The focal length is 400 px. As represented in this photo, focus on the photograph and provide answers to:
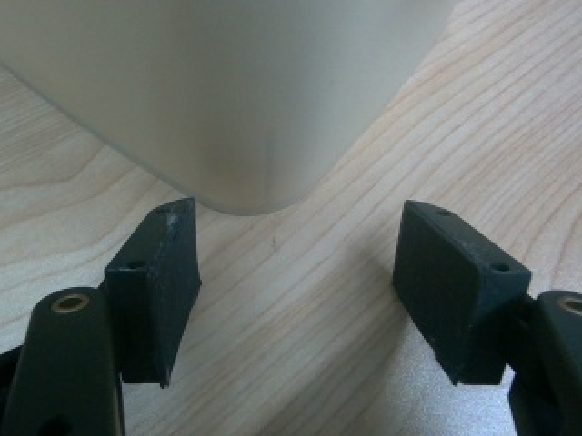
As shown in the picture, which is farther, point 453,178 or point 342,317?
point 453,178

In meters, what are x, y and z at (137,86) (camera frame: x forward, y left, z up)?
(0.085, 0.034, 0.029)

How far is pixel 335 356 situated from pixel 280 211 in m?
0.043

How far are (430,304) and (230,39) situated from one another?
63 mm

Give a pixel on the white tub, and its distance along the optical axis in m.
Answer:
(224, 93), 0.074 m

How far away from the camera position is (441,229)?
0.080 meters

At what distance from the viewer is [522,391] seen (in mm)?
67

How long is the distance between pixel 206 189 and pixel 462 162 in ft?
0.270

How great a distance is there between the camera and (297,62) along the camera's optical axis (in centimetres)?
6.9

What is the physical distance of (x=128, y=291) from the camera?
0.064 meters

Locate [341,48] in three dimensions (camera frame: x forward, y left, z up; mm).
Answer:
(73, -9, 31)

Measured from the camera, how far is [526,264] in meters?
0.115

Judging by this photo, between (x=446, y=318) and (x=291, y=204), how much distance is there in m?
0.055

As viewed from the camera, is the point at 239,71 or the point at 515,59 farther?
the point at 515,59

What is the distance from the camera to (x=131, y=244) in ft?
0.235

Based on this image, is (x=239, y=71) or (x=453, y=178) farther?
(x=453, y=178)

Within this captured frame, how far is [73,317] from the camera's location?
0.193ft

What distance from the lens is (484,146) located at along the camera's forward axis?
13.5 centimetres
